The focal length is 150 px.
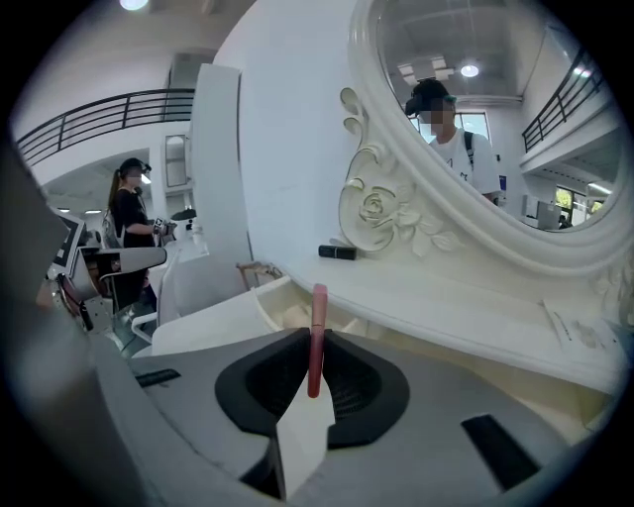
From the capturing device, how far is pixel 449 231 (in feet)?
0.54

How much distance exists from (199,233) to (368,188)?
2.782 ft

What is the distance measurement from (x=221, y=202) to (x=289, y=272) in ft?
2.35

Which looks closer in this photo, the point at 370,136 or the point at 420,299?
the point at 420,299

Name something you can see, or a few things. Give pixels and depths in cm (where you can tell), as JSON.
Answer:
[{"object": "drawer", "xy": [282, 309]}, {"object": "slim pink makeup stick", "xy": [319, 331], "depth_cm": 9.8}]

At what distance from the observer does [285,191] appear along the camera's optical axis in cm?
47.6

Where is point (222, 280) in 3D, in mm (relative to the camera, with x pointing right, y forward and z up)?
(-554, 780, -165)

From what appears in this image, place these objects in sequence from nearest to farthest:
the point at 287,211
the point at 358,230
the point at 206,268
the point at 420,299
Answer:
1. the point at 420,299
2. the point at 358,230
3. the point at 287,211
4. the point at 206,268

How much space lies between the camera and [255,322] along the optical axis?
0.25 m

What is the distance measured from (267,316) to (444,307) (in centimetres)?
20.3

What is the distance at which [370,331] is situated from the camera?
7.19 inches

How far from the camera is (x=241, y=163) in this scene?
2.302 ft

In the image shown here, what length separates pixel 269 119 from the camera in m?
0.43

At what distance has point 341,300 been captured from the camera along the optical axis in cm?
16.7

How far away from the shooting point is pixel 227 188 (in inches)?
27.71

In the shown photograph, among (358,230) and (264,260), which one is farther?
(264,260)

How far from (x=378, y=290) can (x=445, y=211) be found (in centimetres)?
13.6

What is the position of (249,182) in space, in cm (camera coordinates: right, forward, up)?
(-34.4, 67.7, 35.4)
